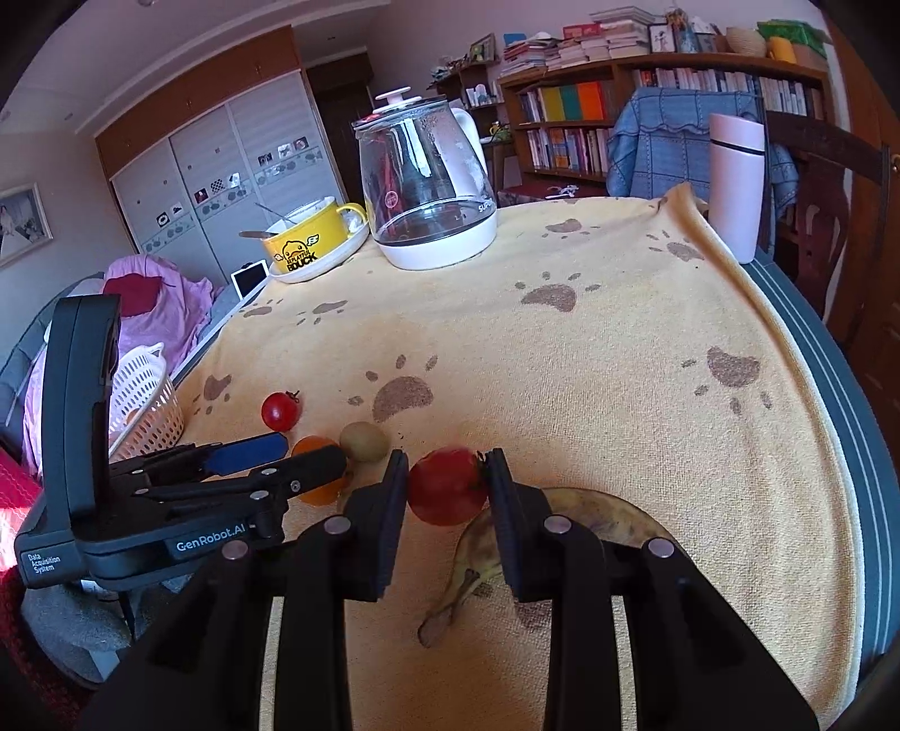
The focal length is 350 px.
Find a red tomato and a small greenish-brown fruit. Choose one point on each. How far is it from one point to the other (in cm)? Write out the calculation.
Red tomato: pixel (448, 491), depth ≈ 10.9 cm
Small greenish-brown fruit: pixel (364, 442), depth ≈ 19.2 cm
Difference in the image plane ≈ 4.8 cm
Depth difference = 19.2 - 10.9 = 8.3 cm
Straight-line distance = √(difference in the image plane² + depth difference²) = √(4.8² + 8.3²) = 9.6 cm
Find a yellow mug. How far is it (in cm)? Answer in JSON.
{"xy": [320, 229], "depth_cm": 43.7}
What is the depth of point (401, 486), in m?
0.10
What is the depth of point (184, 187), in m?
2.40
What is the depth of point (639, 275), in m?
0.26
